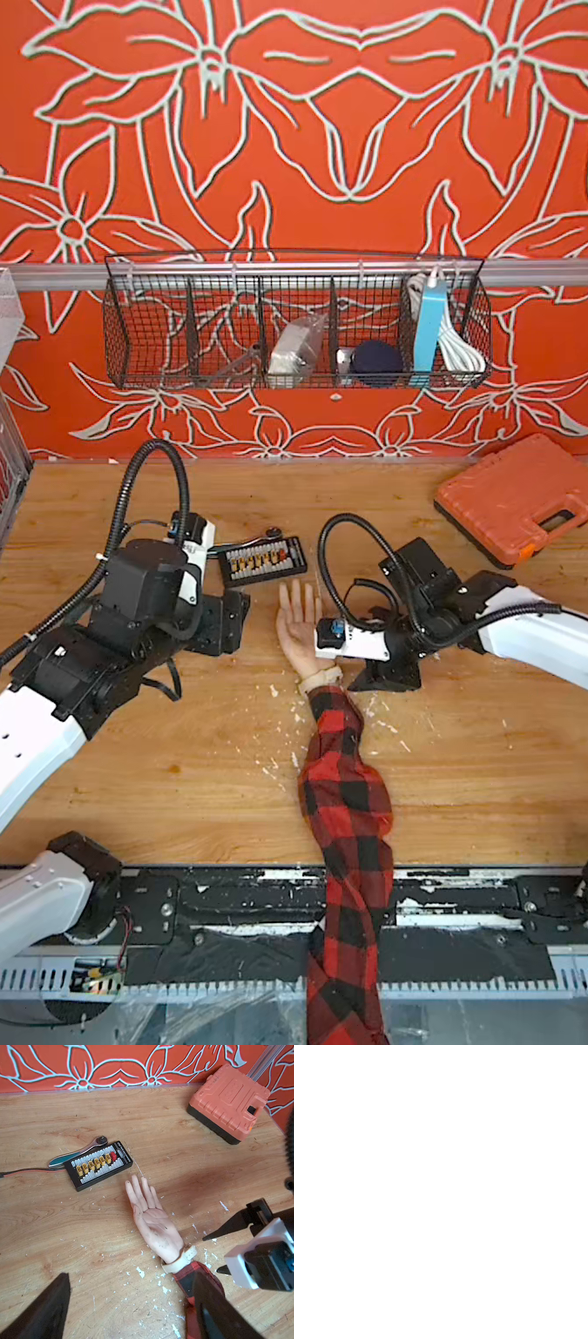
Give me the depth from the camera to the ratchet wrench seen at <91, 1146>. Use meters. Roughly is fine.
about 0.41 m
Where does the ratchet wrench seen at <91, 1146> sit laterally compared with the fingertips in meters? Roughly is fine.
0.10 m to the left
